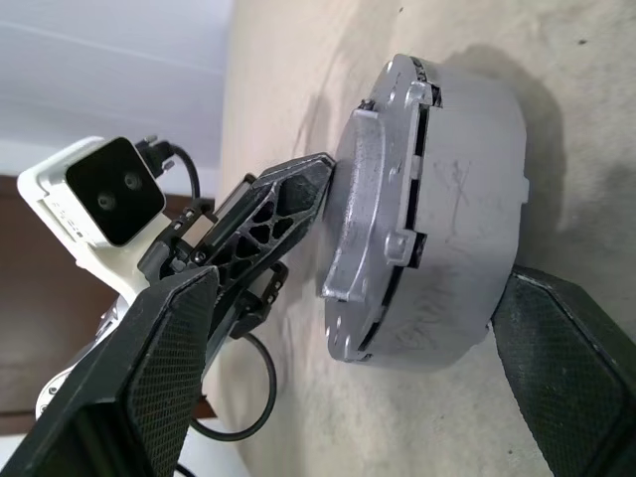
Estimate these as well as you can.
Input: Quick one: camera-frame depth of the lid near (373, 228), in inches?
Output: 3.7
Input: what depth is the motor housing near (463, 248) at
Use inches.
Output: 3.2
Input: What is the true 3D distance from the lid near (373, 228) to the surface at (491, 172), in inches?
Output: 1.1
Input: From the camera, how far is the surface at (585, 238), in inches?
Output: 3.6
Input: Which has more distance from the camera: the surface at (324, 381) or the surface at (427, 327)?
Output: surface at (324, 381)
